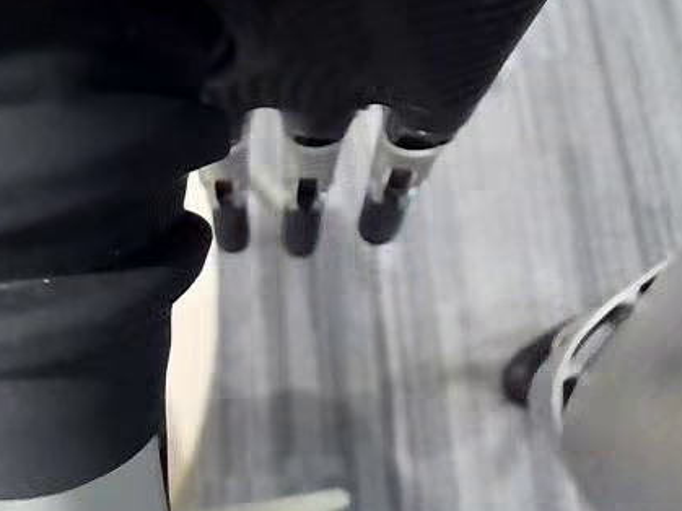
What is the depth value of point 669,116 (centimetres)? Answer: Roughly 57.7 centimetres from the viewpoint.
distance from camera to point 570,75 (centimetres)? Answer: The depth is 61.5 centimetres.
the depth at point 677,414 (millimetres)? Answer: Looks like 173 millimetres.
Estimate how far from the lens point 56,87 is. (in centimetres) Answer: Around 4.0 centimetres.
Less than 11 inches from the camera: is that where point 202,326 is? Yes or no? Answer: Yes.
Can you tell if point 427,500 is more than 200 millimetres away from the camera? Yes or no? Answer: Yes.
